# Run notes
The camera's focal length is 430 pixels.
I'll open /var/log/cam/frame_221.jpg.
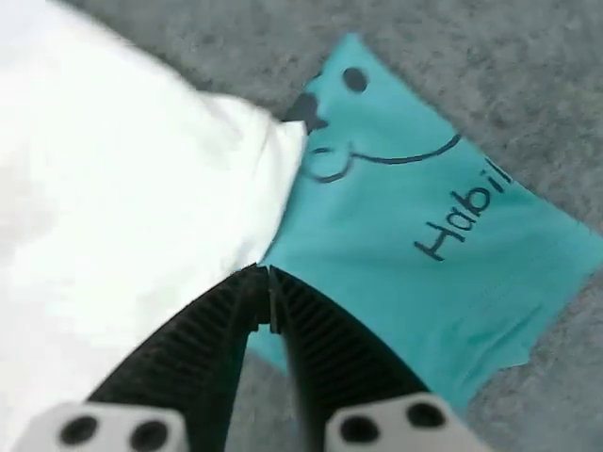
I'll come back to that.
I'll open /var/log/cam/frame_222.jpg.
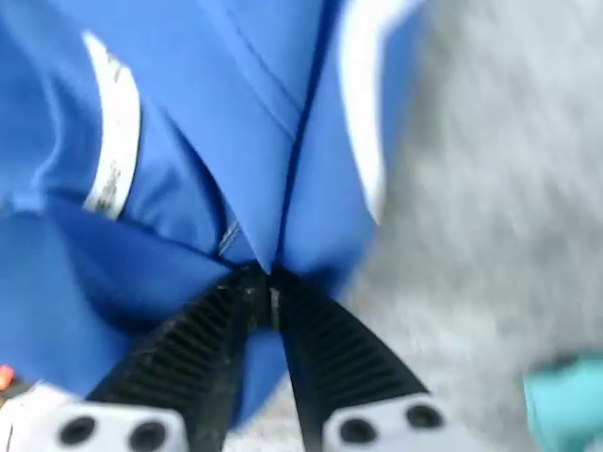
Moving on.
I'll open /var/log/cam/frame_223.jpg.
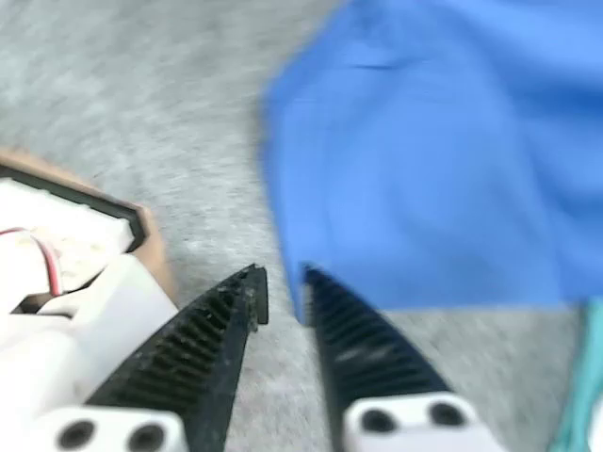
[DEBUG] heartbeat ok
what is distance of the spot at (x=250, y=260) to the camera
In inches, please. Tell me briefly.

The depth of the spot at (x=250, y=260) is 7.2 inches.

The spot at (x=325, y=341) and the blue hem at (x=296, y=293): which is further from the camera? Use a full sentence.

Measured from the camera, the farther of the spot at (x=325, y=341) and the blue hem at (x=296, y=293) is the blue hem at (x=296, y=293).

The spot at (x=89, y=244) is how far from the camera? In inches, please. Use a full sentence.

Looking through the camera, the spot at (x=89, y=244) is about 6.5 inches away.

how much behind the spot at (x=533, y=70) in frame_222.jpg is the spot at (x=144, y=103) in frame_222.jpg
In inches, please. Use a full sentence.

From the viewpoint, the spot at (x=144, y=103) in frame_222.jpg is farther than the spot at (x=533, y=70) in frame_222.jpg by approximately 1.2 inches.

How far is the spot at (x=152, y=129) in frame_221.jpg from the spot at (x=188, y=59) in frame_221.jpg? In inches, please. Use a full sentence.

The segment joining the spot at (x=152, y=129) in frame_221.jpg and the spot at (x=188, y=59) in frame_221.jpg has a length of 1.4 inches.

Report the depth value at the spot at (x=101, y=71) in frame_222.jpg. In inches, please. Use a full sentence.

The camera is separated from the spot at (x=101, y=71) in frame_222.jpg by 4.5 inches.

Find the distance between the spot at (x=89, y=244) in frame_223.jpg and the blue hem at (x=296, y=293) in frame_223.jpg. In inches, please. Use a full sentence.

The estimated distance from the blue hem at (x=296, y=293) in frame_223.jpg to the spot at (x=89, y=244) in frame_223.jpg is 3.4 inches.

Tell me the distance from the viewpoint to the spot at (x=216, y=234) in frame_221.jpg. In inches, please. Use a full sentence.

In camera coordinates, the spot at (x=216, y=234) in frame_221.jpg has a depth of 7.5 inches.

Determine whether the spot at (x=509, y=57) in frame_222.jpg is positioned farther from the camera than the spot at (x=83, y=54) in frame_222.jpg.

No

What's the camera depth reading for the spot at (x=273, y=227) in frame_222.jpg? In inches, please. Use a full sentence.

The depth of the spot at (x=273, y=227) in frame_222.jpg is 4.9 inches.

